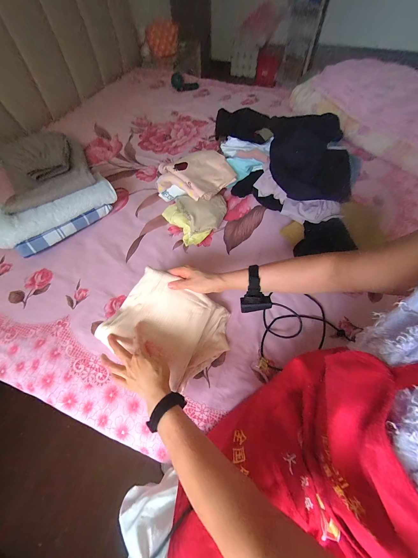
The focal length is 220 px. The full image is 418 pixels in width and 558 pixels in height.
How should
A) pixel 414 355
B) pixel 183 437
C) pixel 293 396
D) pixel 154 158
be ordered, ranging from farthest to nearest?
1. pixel 154 158
2. pixel 293 396
3. pixel 183 437
4. pixel 414 355

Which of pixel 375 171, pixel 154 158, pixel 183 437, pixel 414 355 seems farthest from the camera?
pixel 154 158

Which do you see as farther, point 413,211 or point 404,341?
point 413,211

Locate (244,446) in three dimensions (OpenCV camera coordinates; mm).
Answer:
(61, 287, 374)

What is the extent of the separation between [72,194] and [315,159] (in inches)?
33.19

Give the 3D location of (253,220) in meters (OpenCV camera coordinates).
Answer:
(0.158, -0.207, 0.773)

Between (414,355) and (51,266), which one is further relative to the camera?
(51,266)

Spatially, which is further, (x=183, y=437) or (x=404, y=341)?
(x=183, y=437)

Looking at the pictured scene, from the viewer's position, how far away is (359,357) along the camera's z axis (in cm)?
24.6

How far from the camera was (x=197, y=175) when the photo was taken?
28.54 inches

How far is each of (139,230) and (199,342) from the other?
1.467 feet

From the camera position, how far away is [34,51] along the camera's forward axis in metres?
0.892

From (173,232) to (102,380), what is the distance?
481 mm

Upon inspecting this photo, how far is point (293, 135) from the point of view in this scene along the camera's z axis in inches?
31.41

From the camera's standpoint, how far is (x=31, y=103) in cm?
100.5

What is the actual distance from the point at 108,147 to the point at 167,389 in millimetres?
1066

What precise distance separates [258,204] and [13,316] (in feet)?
2.723

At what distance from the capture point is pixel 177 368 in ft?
1.690

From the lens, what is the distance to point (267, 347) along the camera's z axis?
1.840 ft

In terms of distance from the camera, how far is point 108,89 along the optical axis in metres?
1.222

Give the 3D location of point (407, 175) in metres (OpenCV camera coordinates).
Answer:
(0.716, -0.372, 0.787)

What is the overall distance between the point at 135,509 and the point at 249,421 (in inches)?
10.40

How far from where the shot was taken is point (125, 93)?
3.999ft
